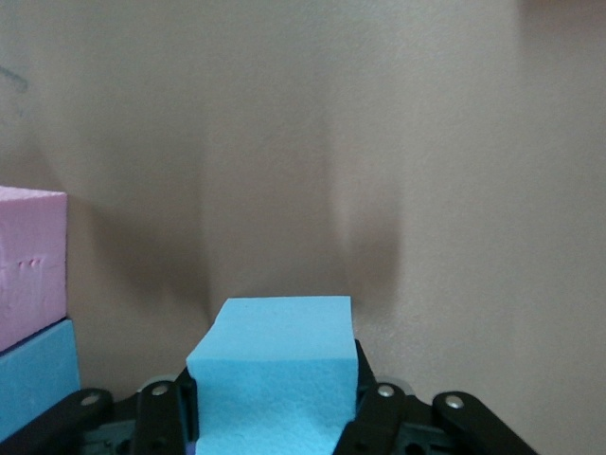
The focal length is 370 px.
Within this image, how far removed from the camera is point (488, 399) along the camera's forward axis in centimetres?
17.6

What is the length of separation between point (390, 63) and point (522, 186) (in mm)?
79

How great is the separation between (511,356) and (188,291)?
0.515 feet

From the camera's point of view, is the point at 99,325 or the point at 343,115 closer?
the point at 343,115

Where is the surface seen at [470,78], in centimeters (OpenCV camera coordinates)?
(7.0, -6.5, 15.5)

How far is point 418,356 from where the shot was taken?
0.175 meters

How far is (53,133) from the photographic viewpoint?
6.68 inches

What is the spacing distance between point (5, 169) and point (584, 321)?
0.282m

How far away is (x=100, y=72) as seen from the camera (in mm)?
164

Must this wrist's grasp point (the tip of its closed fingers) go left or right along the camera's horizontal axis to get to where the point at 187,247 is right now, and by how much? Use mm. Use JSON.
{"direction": "left", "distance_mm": 46}

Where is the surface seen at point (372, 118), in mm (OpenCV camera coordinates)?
(29, -50, 160)

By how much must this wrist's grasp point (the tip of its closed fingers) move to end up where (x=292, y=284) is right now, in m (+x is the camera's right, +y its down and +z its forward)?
(0.004, -0.037, 0.009)

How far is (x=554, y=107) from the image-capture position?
15.5cm

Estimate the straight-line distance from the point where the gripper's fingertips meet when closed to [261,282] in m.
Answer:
0.041

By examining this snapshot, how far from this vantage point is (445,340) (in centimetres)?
17.3

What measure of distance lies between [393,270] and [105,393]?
12.1 centimetres

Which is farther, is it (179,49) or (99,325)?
(99,325)

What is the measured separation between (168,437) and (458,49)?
17.3 centimetres

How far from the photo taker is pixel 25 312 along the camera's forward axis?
0.157m

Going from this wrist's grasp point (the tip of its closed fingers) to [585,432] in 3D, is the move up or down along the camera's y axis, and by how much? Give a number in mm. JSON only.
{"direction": "down", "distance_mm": 35}

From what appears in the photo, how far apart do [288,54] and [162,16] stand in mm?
58

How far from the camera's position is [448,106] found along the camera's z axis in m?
0.158

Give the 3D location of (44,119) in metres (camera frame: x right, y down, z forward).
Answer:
(-0.121, -0.052, 0.169)

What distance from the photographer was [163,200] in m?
0.171
